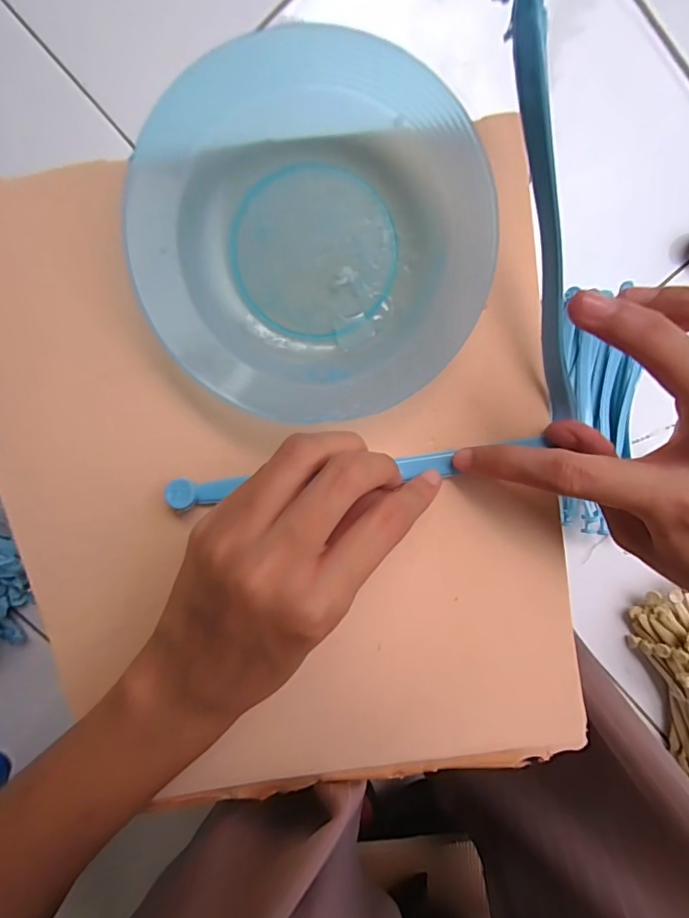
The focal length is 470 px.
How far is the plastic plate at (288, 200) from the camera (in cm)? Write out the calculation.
Opposite edges: (311, 24), (311, 423)
Real size: about 15.2 cm
Size in pixels = 423 - 24 = 399 px
Depth = focal length * real size / size in pixels = 470 * 15.2 / 399 = 17.9 cm
